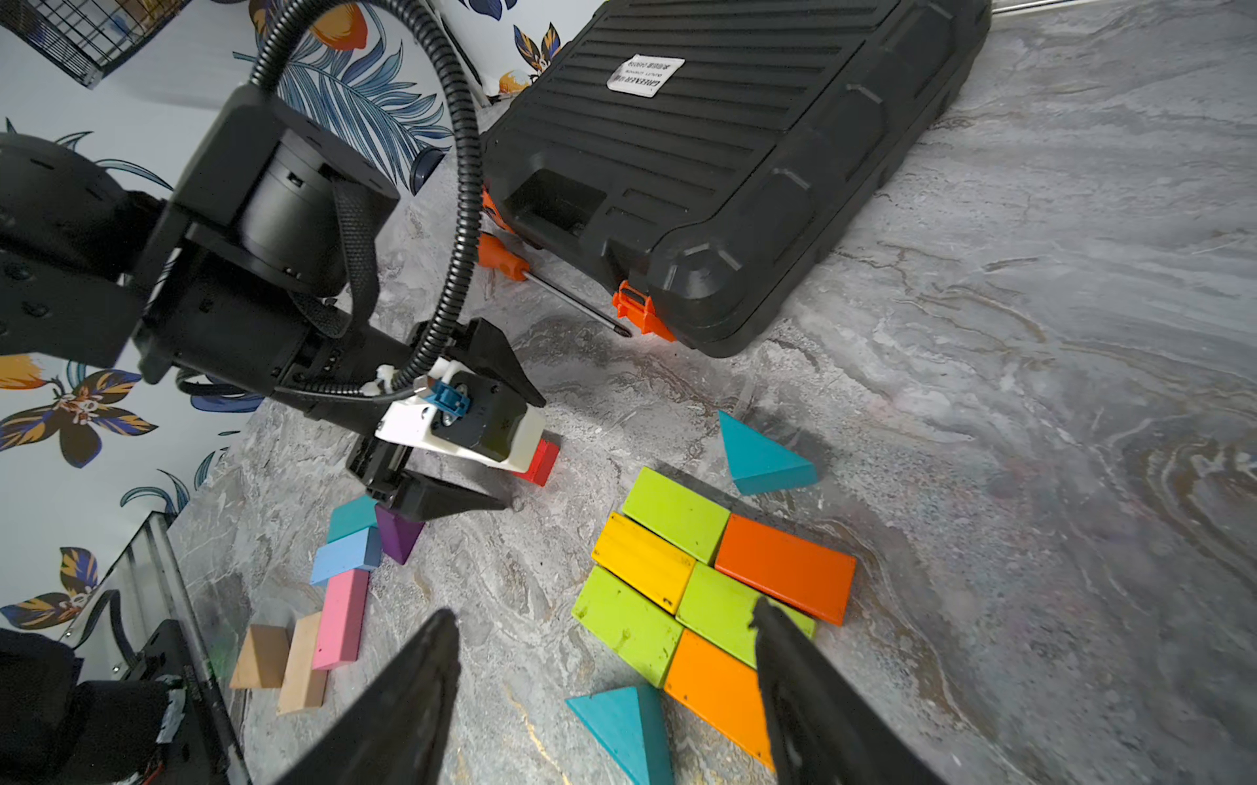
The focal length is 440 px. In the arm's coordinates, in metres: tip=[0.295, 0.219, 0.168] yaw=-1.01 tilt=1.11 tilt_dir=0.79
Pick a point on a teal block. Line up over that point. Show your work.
Teal block: pixel (766, 470)
Spot straight below the gripper: (740, 672)
Gap right in the picture ~ 0.029 m
Gap up in the picture ~ 0.082 m
Picture right, in the arm's axes = (cos(yaw), sin(yaw)) = (cos(-1.01), sin(-1.01)) = (0.532, -0.847)
Picture up, in the arm's axes = (-sin(yaw), cos(yaw)) = (0.847, 0.532)
Move = gap right * picture right + gap up * picture up = 0.029 * (0.532, -0.847) + 0.082 * (0.847, 0.532) = (0.085, 0.019) m
Target = tip + move = (0.295, 0.219) + (0.085, 0.019) = (0.380, 0.238) m
Length of the move = sqrt(0.085**2 + 0.019**2) = 0.087 m
Lined up before the move (within 0.02 m)? 0.087 >= 0.02, so no
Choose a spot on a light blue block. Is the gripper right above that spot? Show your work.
Light blue block: pixel (355, 551)
Spot straight below the gripper: (740, 672)
Gap right in the picture ~ -0.292 m
Gap up in the picture ~ 0.080 m
Picture right, in the arm's axes = (cos(yaw), sin(yaw)) = (cos(-1.01), sin(-1.01)) = (0.532, -0.847)
Picture up, in the arm's axes = (-sin(yaw), cos(yaw)) = (0.847, 0.532)
Move = gap right * picture right + gap up * picture up = -0.292 * (0.532, -0.847) + 0.080 * (0.847, 0.532) = (-0.088, 0.290) m
Target = tip + move = (0.295, 0.219) + (-0.088, 0.290) = (0.207, 0.509) m
Length of the move = sqrt((-0.088)**2 + 0.290**2) = 0.303 m
Lined up (within 0.02 m)? 0.303 >= 0.02, so no
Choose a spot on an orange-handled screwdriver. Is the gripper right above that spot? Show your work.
Orange-handled screwdriver: pixel (499, 260)
Spot straight below the gripper: (740, 672)
Gap right in the picture ~ -0.186 m
Gap up in the picture ~ 0.332 m
Picture right, in the arm's axes = (cos(yaw), sin(yaw)) = (cos(-1.01), sin(-1.01)) = (0.532, -0.847)
Picture up, in the arm's axes = (-sin(yaw), cos(yaw)) = (0.847, 0.532)
Move = gap right * picture right + gap up * picture up = -0.186 * (0.532, -0.847) + 0.332 * (0.847, 0.532) = (0.182, 0.334) m
Target = tip + move = (0.295, 0.219) + (0.182, 0.334) = (0.477, 0.553) m
Length of the move = sqrt(0.182**2 + 0.334**2) = 0.380 m
Lined up (within 0.02 m)? 0.380 >= 0.02, so no
